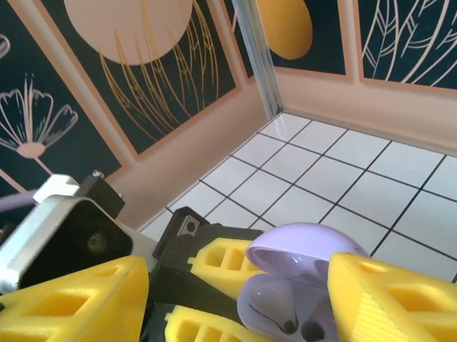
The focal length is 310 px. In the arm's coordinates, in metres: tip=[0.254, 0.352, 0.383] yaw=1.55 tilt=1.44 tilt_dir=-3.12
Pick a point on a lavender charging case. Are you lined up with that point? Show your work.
Lavender charging case: at (295, 251)
Where the gripper would land, going straight down: (262, 317)
Offset right in the image ~ 0.017 m
Offset up in the image ~ 0.010 m
Image right, in the arm's axes = (cos(yaw), sin(yaw)) = (cos(1.55), sin(1.55)) = (0.021, 1.000)
Image up, in the arm's axes = (-sin(yaw), cos(yaw)) = (-1.000, 0.021)
Move = offset right * image right + offset up * image up = 0.017 * (0.021, 1.000) + 0.010 * (-1.000, 0.021) = (-0.010, 0.017) m
Goal = tip + move = (0.254, 0.352) + (-0.010, 0.017) = (0.244, 0.369) m
Length of the move = sqrt((-0.010)**2 + 0.017**2) = 0.01972 m
Lined up (within 0.02 m)? 0.01972 < 0.02, so yes
